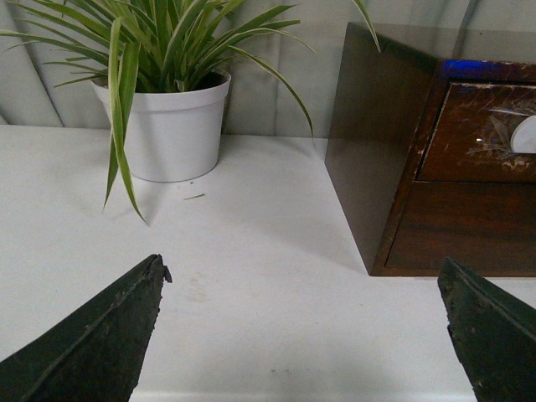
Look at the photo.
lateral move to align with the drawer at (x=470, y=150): Right: 15 cm
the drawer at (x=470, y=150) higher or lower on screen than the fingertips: Higher
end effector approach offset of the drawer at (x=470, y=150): 16 cm
